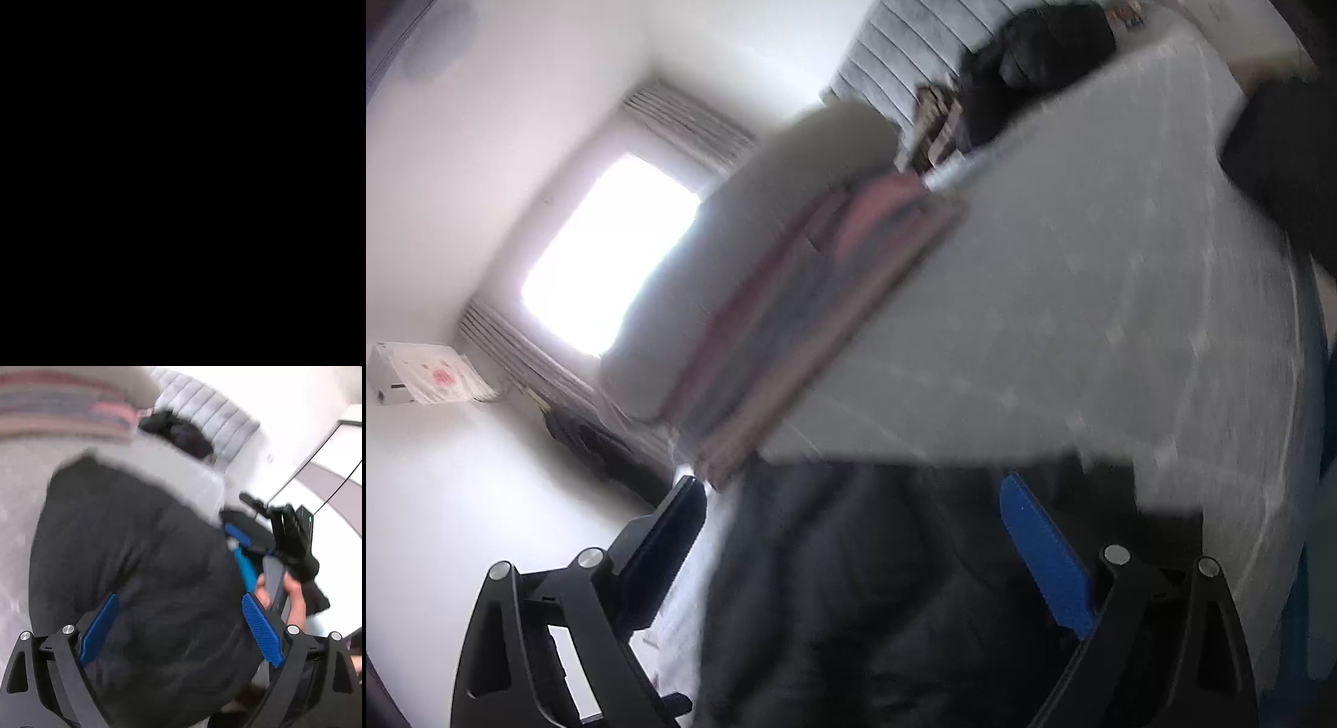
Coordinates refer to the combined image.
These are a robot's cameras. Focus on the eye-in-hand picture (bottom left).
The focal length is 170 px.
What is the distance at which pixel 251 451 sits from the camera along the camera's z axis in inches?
56.84

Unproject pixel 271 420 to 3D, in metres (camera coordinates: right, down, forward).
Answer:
(0.933, -1.289, 1.221)

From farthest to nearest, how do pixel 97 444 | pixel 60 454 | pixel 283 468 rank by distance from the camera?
pixel 283 468 → pixel 97 444 → pixel 60 454

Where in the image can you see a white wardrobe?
(348, 499)

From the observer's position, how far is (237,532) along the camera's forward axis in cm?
30.3

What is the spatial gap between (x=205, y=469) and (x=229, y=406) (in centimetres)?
86.8

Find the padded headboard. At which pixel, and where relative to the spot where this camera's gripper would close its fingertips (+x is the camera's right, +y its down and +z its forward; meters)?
[203,413], offset (0.215, -1.291, 1.117)

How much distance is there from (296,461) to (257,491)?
24.13 inches

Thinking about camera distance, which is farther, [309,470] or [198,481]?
[309,470]

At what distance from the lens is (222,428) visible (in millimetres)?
1288

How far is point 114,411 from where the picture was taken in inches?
19.63

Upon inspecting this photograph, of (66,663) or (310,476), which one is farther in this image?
(310,476)

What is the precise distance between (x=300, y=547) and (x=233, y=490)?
5.728ft

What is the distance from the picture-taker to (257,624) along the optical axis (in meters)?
0.087

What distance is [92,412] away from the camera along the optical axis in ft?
1.459

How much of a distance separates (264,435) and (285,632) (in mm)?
1910

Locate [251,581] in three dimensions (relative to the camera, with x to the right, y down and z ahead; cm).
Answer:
(19.1, 9.5, 43.4)

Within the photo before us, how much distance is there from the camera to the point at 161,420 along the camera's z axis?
928 mm

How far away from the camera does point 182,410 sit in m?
1.287

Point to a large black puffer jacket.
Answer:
[131,544]
